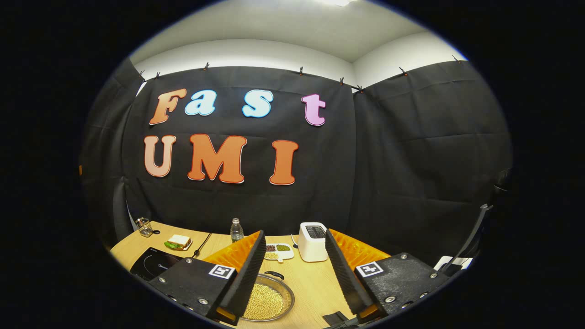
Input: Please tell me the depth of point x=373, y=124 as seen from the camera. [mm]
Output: 877mm from the camera.
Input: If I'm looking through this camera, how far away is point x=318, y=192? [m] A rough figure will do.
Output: Depth: 0.93m.
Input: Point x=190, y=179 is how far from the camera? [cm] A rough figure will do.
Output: Its depth is about 70cm.
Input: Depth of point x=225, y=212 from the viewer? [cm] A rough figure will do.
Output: About 76cm.
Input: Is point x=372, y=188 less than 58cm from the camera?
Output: No
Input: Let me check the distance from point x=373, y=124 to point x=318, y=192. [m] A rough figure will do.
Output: Somewhere around 0.66m.
